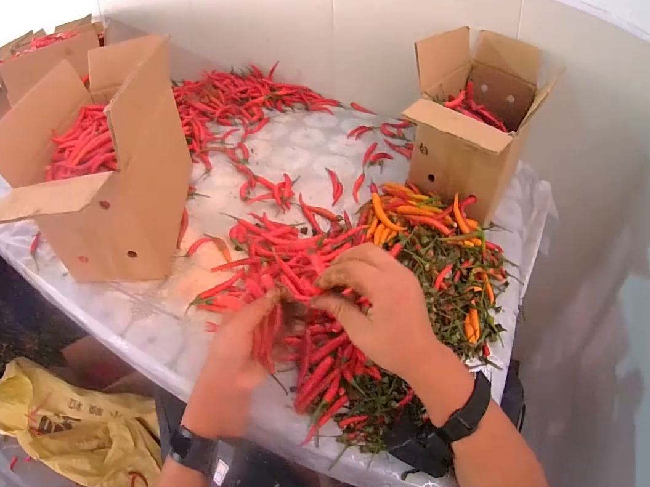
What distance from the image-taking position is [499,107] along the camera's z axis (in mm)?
674

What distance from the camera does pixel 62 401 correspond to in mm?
724

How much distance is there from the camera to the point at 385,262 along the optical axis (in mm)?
308

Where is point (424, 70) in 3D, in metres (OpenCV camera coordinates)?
(0.152, -0.245, 0.496)

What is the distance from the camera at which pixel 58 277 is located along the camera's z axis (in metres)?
0.47

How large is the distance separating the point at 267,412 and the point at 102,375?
0.78 metres

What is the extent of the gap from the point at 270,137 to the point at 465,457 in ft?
2.17

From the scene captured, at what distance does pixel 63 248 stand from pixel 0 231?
11.84 inches

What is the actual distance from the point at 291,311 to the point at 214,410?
126mm

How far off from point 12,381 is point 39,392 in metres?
0.09

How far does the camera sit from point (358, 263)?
0.992 ft

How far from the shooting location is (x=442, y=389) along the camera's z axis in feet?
1.02

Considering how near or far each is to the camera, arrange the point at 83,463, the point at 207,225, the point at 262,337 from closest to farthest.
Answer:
1. the point at 262,337
2. the point at 207,225
3. the point at 83,463

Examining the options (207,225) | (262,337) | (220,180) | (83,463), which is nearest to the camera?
(262,337)

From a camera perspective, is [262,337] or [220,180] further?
[220,180]

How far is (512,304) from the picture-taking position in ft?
1.59

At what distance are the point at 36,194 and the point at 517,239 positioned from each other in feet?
2.20

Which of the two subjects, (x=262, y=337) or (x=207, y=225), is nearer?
(x=262, y=337)

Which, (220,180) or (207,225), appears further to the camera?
(220,180)

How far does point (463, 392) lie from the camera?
31.0cm

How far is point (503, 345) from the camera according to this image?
0.43 m

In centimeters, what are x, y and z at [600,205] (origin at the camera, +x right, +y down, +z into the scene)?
(74.8, -9.1, 81.1)

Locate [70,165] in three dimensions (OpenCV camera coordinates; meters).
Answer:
(-0.305, -0.095, 0.377)
